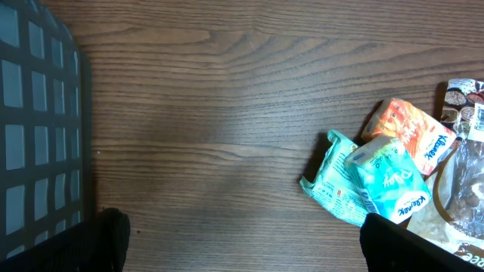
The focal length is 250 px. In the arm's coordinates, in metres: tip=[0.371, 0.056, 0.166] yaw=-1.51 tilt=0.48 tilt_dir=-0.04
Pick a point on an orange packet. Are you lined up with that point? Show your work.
Orange packet: at (398, 121)
Where the gripper would land: (234, 170)
Offset right in the picture ≈ 0.169 m
Offset up in the picture ≈ 0.054 m
Picture right, in the arm's axes = (cos(yaw), sin(yaw)) = (cos(-1.51), sin(-1.51)) = (0.061, -0.998)
Picture up, in the arm's axes = (-sin(yaw), cos(yaw)) = (0.998, 0.061)
Move = offset right * picture right + offset up * picture up = 0.169 * (0.061, -0.998) + 0.054 * (0.998, 0.061) = (0.064, -0.165) m
New position = tip + move = (0.371, 0.056) + (0.064, -0.165) = (0.435, -0.109) m
Distance to move = sqrt(0.064^2 + (-0.165)^2) = 0.177 m
Lined up (within 0.02 m)? 0.177 >= 0.02, so no
